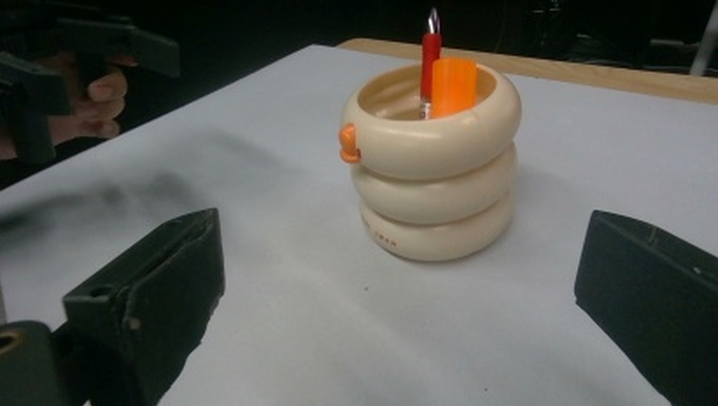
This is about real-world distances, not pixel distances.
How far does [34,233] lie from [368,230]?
1.076 feet

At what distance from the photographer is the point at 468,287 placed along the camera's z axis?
22.6 centimetres

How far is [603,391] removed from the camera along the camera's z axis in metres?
0.170

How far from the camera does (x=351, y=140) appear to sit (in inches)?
8.07

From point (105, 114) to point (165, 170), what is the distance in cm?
10.1

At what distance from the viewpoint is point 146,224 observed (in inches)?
13.31

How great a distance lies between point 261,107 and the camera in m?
0.489

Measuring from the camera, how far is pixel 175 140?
0.460m

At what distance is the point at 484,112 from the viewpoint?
0.612 feet

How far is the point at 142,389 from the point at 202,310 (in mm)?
20

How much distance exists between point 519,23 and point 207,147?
56.77 inches

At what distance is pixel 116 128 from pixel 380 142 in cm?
27.0

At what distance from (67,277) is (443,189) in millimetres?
304

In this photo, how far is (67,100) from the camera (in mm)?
199

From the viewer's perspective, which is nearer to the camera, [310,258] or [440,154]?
[440,154]

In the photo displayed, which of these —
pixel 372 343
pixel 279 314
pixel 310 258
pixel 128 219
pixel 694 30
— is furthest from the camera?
pixel 694 30

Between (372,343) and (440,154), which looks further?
(372,343)

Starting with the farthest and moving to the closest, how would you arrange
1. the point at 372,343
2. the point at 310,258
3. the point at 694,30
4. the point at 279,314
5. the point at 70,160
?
the point at 694,30 → the point at 70,160 → the point at 310,258 → the point at 279,314 → the point at 372,343

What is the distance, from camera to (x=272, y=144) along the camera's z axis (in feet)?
1.338

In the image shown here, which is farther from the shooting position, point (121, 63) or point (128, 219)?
point (128, 219)

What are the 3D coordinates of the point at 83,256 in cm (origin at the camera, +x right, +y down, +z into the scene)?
(-23.3, 4.5, 32.0)

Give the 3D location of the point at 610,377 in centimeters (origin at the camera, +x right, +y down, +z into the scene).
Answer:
(11.6, 8.0, 17.3)

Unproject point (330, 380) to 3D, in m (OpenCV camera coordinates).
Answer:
(-0.015, 0.093, 0.198)
